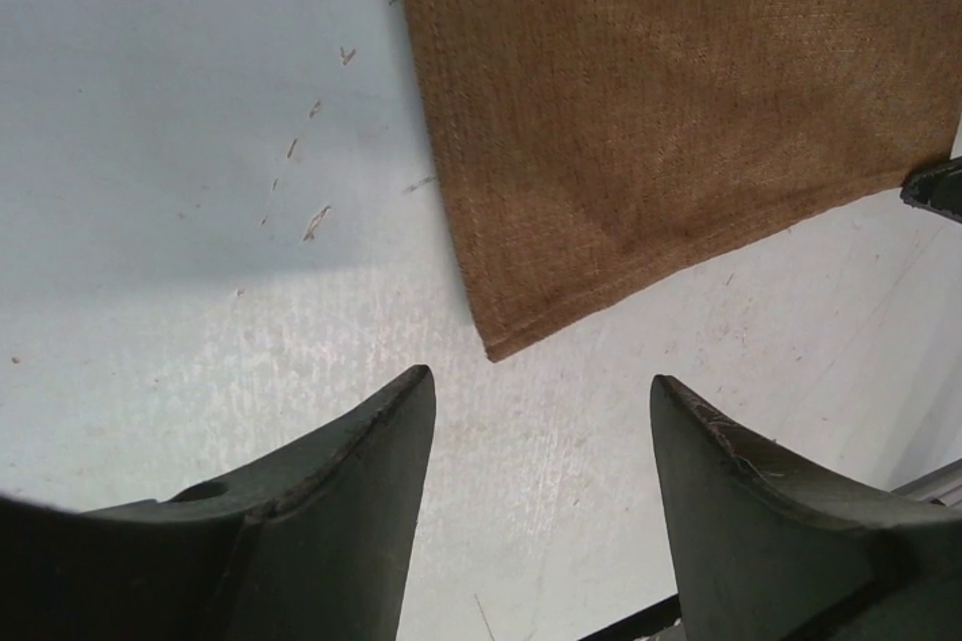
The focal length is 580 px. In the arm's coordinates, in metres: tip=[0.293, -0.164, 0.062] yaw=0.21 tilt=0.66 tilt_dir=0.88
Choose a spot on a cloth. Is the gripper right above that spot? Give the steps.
Cloth: at (656, 122)
Where the gripper would land: (455, 306)
Gap right in the picture ≈ 0.072 m
Gap up in the picture ≈ 0.053 m
Picture right, in the arm's axes = (cos(yaw), sin(yaw)) = (cos(0.21), sin(0.21)) = (0.978, 0.208)
Picture up, in the arm's axes = (-sin(yaw), cos(yaw)) = (-0.208, 0.978)
Move = gap right * picture right + gap up * picture up = 0.072 * (0.978, 0.208) + 0.053 * (-0.208, 0.978) = (0.059, 0.067) m
New position = tip + move = (0.293, -0.164) + (0.059, 0.067) = (0.352, -0.097) m
Length of the move = sqrt(0.059^2 + 0.067^2) = 0.089 m
Lined up (within 0.02 m)? 0.089 >= 0.02, so no
